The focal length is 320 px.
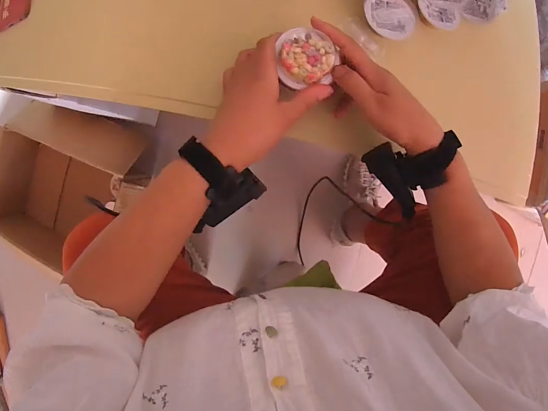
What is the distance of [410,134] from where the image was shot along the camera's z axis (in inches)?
10.82

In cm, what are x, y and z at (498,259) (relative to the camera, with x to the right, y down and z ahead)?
(22.4, 5.7, 25.5)

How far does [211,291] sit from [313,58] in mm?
351

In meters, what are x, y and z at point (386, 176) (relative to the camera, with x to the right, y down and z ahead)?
(0.123, -0.030, 0.329)

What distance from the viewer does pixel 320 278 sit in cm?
50.8

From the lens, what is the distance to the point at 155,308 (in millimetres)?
357

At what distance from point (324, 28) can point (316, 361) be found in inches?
11.95

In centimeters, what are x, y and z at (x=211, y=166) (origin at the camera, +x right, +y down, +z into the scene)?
(-5.5, -3.4, 27.2)

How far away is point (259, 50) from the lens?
289 mm

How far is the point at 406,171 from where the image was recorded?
30.9 cm

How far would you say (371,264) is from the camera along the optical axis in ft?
2.63

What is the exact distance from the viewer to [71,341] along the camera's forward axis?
19.9cm

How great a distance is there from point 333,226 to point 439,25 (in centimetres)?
53.5

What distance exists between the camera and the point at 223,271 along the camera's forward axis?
2.585 feet

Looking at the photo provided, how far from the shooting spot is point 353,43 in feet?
0.91
